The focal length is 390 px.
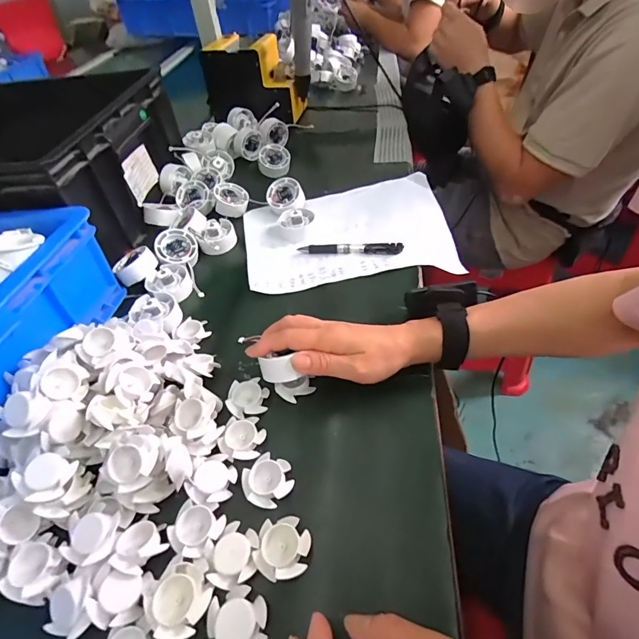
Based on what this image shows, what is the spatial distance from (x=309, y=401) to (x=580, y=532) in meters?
0.274

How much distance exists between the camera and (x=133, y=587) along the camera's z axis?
27.7 centimetres

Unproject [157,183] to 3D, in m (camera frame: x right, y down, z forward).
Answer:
(-0.261, -0.218, 0.633)

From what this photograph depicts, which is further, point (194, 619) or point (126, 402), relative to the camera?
point (126, 402)

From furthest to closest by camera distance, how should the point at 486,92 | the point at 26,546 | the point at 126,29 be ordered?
1. the point at 126,29
2. the point at 486,92
3. the point at 26,546

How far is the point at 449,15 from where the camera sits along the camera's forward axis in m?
0.679

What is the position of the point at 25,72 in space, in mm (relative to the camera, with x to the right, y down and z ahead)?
(-944, -795, 1267)

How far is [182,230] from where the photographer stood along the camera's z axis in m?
0.544

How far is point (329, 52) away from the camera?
1.072m

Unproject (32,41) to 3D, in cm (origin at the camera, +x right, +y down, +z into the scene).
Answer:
(-115.3, -111.8, 158.6)

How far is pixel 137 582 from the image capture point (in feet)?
0.920

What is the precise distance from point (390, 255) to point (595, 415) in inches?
37.07

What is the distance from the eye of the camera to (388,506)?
1.063 feet

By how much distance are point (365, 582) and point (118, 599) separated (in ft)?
0.559

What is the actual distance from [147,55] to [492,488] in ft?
6.059

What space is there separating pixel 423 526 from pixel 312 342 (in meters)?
0.172

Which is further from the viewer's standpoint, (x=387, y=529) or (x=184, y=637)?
(x=387, y=529)

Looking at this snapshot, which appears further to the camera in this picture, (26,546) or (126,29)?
(126,29)

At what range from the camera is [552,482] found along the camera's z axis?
49.4 cm

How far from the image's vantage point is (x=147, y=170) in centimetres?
60.3

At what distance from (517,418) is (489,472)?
26.84 inches

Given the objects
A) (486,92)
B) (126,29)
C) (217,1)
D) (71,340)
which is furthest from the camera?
(126,29)

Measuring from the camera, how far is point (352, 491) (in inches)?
13.06
